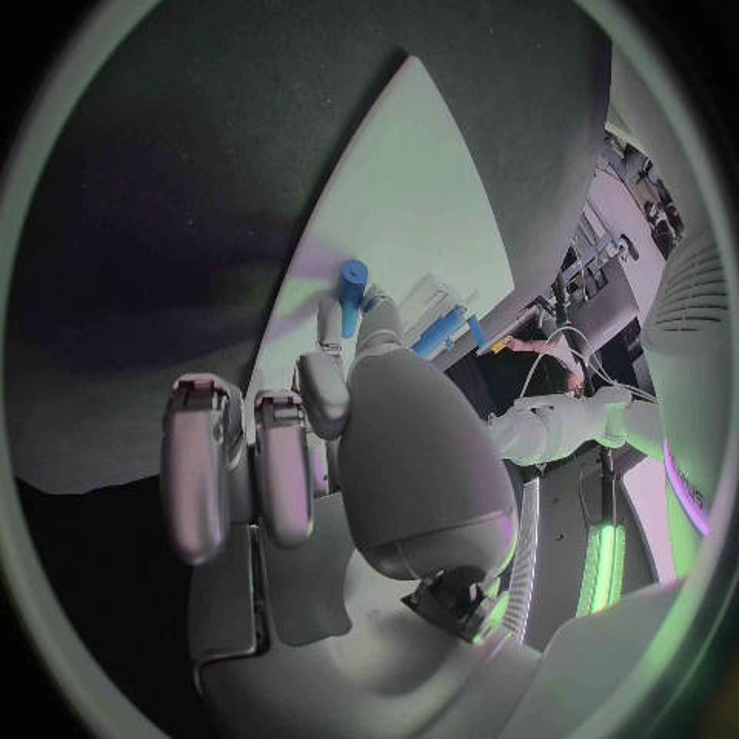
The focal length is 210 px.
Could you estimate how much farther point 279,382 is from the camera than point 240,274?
Roughly 10.2 cm.
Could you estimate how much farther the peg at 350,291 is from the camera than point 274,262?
Roughly 2.0 cm.
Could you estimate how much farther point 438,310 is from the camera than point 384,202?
Roughly 9.4 cm.
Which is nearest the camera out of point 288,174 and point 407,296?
Point 288,174.
